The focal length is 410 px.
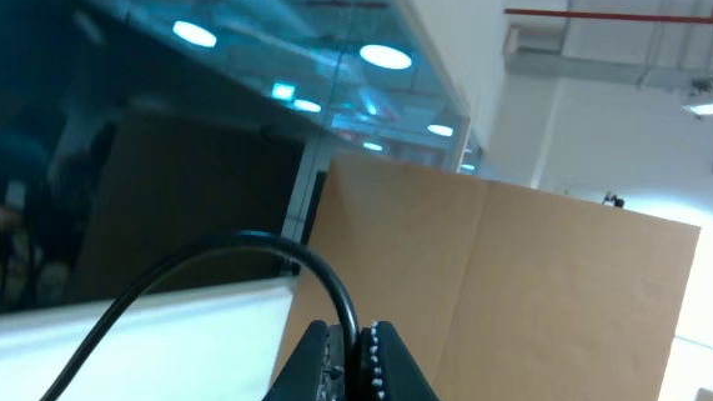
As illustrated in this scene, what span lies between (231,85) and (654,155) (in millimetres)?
3550

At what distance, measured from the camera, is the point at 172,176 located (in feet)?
2.540

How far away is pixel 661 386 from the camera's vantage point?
785 millimetres

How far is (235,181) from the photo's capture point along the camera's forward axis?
93.9cm

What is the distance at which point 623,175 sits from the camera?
10.769ft

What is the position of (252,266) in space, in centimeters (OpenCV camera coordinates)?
(-26.3, 16.8, 102.6)

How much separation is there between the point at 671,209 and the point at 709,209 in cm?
24.8

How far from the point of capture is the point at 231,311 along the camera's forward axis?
0.883 m

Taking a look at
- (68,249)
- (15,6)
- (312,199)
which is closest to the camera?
(15,6)

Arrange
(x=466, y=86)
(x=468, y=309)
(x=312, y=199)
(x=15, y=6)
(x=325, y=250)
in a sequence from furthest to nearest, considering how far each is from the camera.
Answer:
1. (x=466, y=86)
2. (x=312, y=199)
3. (x=325, y=250)
4. (x=468, y=309)
5. (x=15, y=6)

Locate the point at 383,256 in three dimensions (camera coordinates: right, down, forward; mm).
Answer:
(68, 140, 1017)

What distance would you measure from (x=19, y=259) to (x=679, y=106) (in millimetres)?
4102

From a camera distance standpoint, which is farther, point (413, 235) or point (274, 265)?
point (274, 265)

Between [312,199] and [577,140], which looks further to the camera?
[577,140]

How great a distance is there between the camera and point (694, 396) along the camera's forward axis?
10.838ft

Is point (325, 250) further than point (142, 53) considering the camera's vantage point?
Yes

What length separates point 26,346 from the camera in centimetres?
51.4

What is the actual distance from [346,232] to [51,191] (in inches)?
25.24

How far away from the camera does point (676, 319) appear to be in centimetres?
79.2

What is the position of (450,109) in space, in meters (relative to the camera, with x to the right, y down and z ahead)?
(0.576, -0.563, 2.510)

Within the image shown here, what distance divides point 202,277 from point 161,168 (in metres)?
0.270

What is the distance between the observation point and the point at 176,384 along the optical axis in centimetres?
78.1

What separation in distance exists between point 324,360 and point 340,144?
3.599 feet
